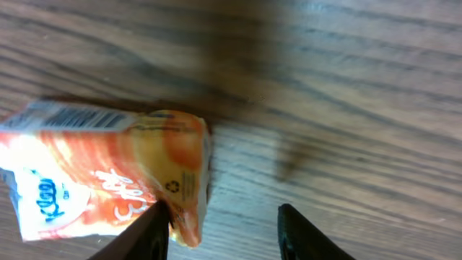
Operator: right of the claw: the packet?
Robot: no
